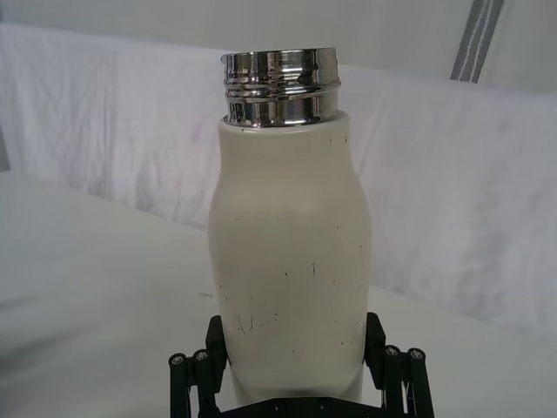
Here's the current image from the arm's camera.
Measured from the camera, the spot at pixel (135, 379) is 31.1 centimetres away.
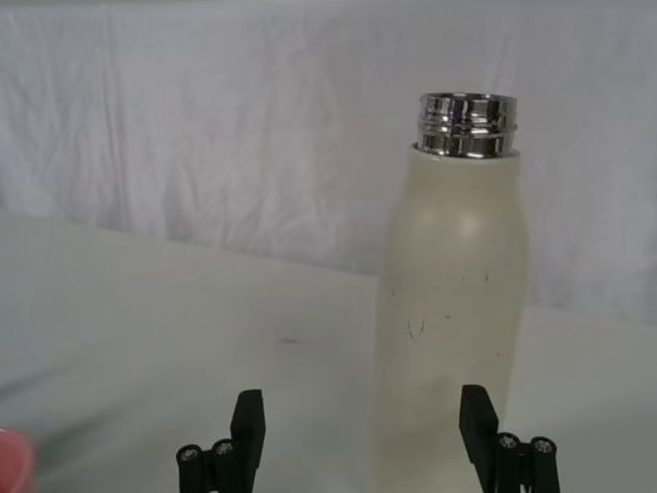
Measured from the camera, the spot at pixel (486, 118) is 17.7 centimetres away.
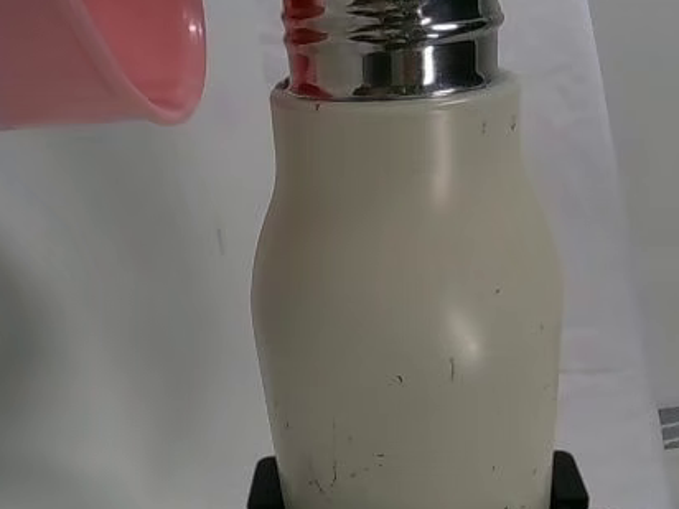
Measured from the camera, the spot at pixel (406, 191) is 11.0 centimetres away.
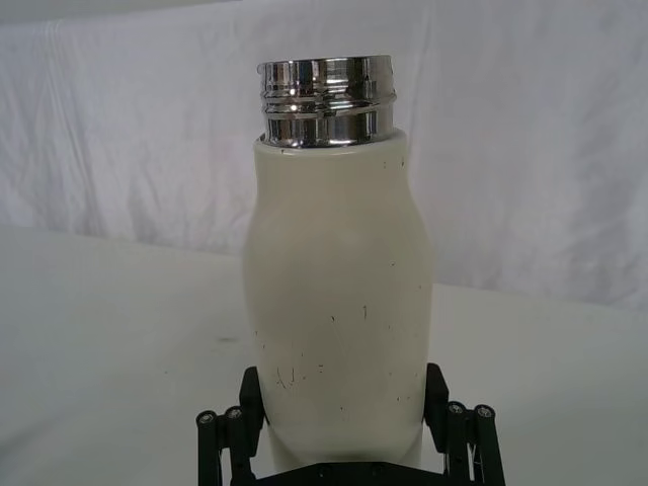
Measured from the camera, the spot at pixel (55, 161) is 67.0 centimetres away.
